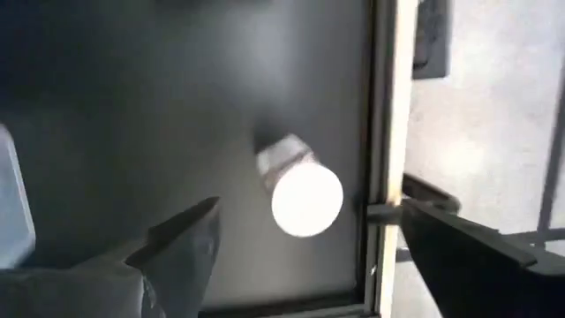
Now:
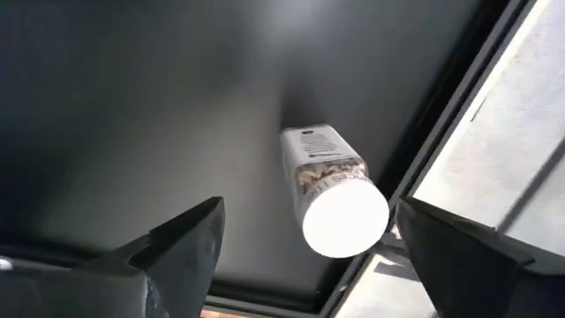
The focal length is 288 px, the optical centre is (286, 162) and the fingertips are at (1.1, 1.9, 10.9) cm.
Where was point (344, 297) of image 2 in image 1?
[378, 278]
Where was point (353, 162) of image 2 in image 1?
[303, 153]
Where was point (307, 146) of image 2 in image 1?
[273, 157]
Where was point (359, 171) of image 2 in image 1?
[309, 158]
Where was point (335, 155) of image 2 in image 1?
[290, 154]
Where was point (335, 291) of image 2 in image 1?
[367, 275]
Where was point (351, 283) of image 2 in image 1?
[378, 262]
